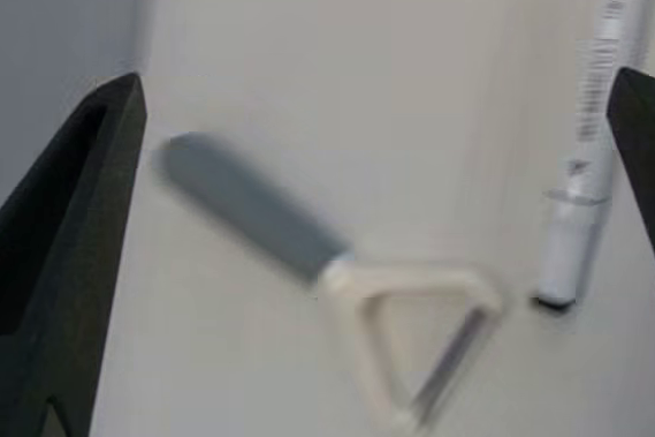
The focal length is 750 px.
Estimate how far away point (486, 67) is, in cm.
24.3
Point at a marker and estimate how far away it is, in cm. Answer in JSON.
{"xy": [617, 45], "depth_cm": 21.9}
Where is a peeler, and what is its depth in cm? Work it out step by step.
Pixel: (207, 170)
Endpoints: (163, 170), (464, 366)
Size in the image = √((464 - 163)² + (366 - 170)²) = 359 px
Actual size ≈ 13.6 cm
Depth = focal length · actual size / size in the image = 750 · 13.6 / 359 = 28.4 cm
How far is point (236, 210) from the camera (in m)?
0.283
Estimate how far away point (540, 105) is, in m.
0.235
